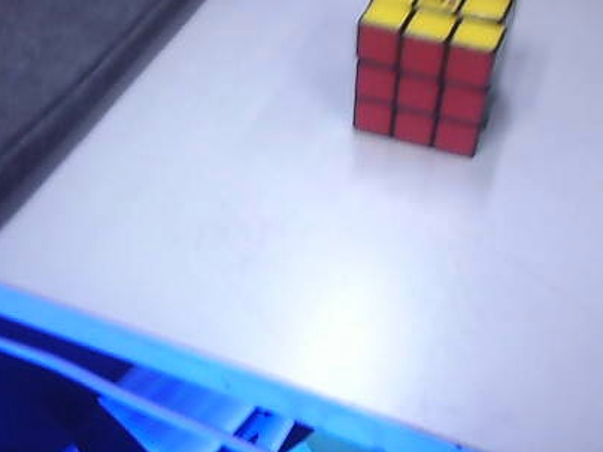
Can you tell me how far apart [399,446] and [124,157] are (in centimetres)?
17.3

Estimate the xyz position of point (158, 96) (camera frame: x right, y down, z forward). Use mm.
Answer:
(-70, -64, 333)

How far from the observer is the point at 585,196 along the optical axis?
283 mm

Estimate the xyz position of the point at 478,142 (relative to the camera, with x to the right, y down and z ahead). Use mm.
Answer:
(80, -38, 306)

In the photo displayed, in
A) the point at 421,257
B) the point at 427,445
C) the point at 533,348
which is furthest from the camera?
the point at 421,257

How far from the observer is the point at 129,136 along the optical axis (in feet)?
1.028

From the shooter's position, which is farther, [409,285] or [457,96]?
[457,96]

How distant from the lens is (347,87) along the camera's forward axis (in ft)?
1.101

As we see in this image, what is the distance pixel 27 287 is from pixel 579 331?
0.201 m

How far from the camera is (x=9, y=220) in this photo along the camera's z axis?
0.913 ft

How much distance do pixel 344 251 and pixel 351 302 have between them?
0.024 metres

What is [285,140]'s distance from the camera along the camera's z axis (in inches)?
12.18

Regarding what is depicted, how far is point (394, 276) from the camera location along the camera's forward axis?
256mm

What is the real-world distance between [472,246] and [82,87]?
0.188 metres

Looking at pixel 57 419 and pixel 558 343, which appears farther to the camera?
pixel 57 419

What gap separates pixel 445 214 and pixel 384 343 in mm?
68

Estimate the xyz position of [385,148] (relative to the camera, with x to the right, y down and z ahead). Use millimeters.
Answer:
(38, -35, 305)

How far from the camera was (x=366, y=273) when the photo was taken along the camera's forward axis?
0.258 meters

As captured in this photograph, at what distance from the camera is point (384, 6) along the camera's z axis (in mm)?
279

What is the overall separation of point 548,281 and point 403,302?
5.5cm

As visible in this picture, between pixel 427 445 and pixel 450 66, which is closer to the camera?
pixel 427 445

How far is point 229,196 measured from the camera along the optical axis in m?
0.286

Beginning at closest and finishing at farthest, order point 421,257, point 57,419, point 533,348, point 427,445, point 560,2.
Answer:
point 427,445
point 533,348
point 421,257
point 560,2
point 57,419
